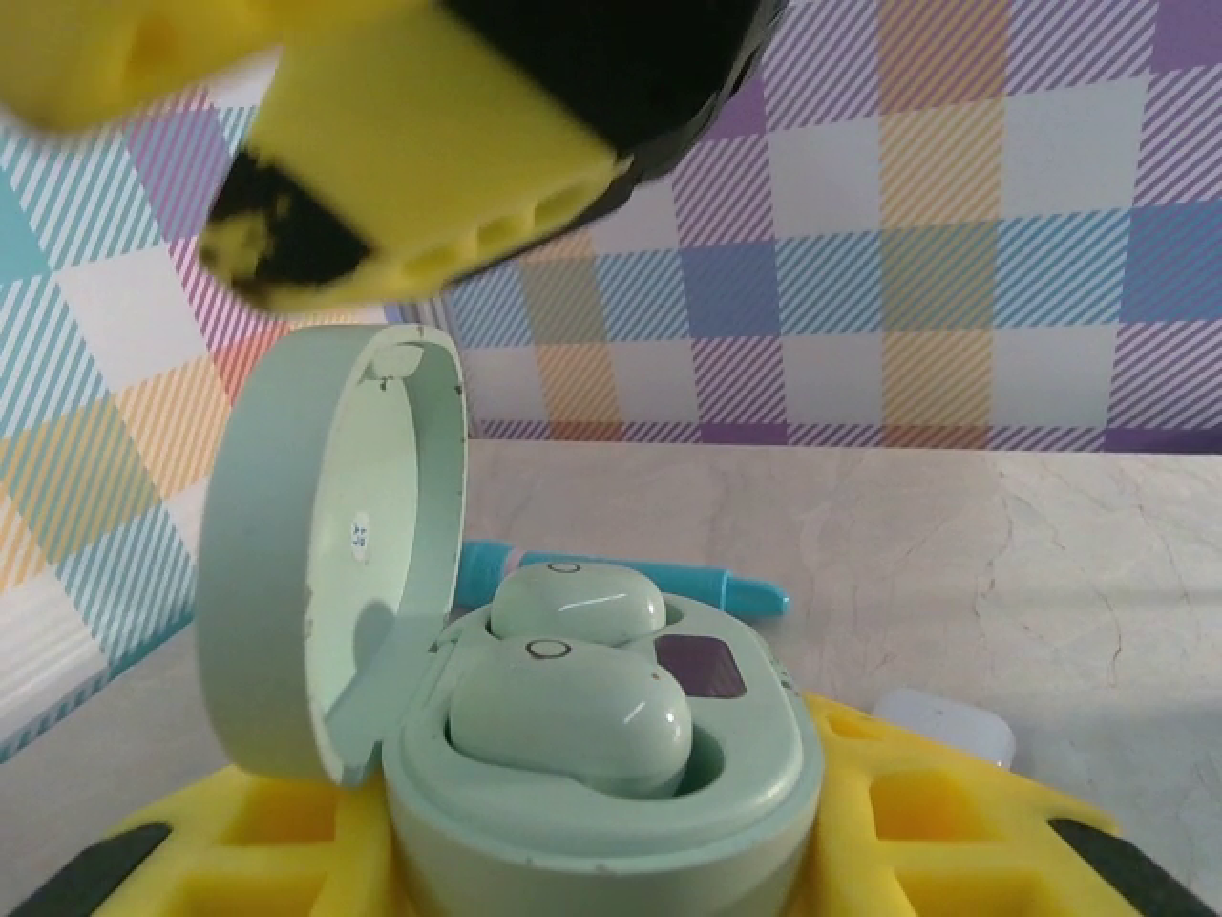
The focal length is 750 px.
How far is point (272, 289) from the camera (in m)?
0.108
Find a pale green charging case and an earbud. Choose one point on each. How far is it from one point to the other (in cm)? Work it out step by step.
Pale green charging case: at (333, 660), depth ≈ 7.3 cm
Earbud: at (592, 715), depth ≈ 5.8 cm
Difference in the image plane ≈ 2.6 cm
Depth difference = 7.3 - 5.8 = 1.5 cm
Total distance = √(difference in the image plane² + depth difference²) = √(2.6² + 1.5²) = 3.0 cm
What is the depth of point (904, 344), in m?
0.652
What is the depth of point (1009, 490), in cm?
52.8
